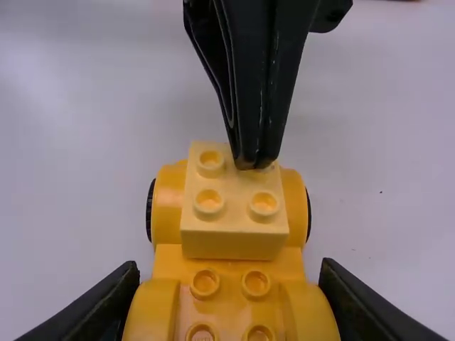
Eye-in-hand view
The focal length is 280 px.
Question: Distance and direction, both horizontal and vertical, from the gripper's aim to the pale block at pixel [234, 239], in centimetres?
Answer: Roughly 0.1 centimetres right and 1.7 centimetres up.

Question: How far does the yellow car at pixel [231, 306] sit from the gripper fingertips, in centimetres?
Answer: Close to 1.2 centimetres.

